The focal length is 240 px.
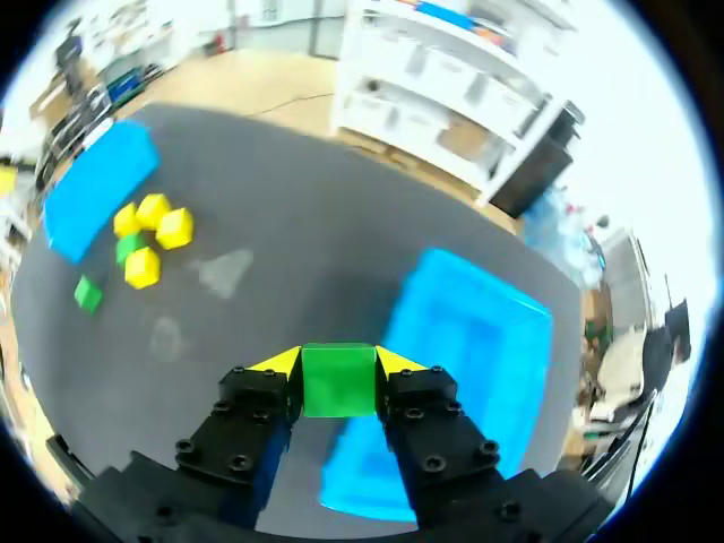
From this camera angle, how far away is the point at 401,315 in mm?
198

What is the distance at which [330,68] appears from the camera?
210.3cm

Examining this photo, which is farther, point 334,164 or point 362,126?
point 362,126

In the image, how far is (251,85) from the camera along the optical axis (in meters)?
1.757

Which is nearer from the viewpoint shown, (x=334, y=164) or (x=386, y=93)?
(x=334, y=164)

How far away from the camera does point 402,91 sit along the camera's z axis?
1.182 metres

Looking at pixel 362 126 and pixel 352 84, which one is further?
pixel 362 126

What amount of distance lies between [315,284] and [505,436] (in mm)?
268

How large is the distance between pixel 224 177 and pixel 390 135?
130.4 centimetres

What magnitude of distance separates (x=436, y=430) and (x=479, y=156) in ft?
5.779

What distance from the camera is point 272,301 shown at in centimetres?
23.0

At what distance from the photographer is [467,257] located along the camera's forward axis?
29.1 cm

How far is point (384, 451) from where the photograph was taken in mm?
175

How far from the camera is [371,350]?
102 mm

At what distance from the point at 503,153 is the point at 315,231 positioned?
5.381 feet

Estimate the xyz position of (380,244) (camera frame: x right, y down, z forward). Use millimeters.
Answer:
(39, -22, 277)

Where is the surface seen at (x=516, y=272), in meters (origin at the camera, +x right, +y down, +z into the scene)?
(0.257, 0.012, 0.298)

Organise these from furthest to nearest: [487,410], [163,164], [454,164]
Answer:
[454,164] > [163,164] > [487,410]

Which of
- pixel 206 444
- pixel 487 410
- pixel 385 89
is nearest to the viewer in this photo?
pixel 206 444

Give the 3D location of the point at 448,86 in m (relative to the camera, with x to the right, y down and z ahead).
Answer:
(0.528, -0.927, 0.909)

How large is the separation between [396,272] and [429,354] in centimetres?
9.8

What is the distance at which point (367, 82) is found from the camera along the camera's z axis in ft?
3.497

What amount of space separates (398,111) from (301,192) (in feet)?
4.045
